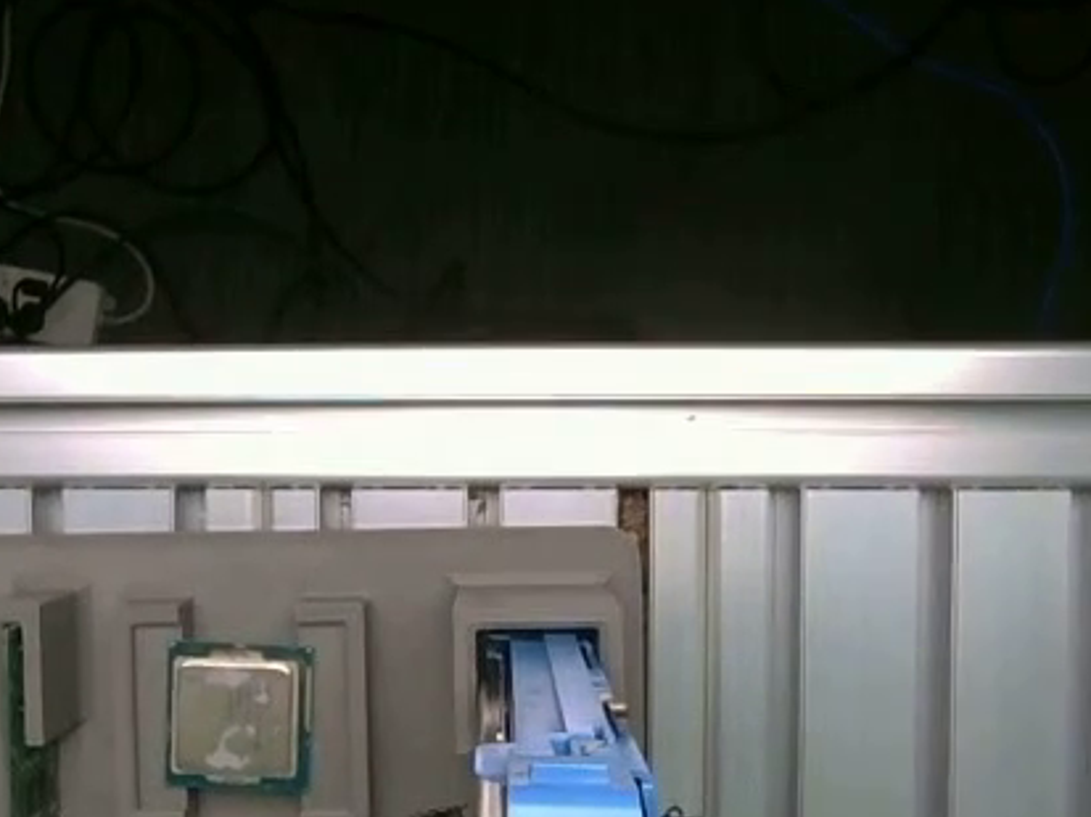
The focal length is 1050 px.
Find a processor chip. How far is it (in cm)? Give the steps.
Pixel: (236, 694)
Opposite edges: (237, 785), (240, 645)
Size in pixels = sqrt((240 - 237)^2 + (785 - 645)^2) = 140 px
True size: about 3.6 cm
Distance from the camera = focal length * true size / size in pixels = 1050 * 3.6 / 140 = 27.0 cm
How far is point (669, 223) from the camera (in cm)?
109.7
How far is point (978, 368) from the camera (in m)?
0.27
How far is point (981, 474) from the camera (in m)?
0.28
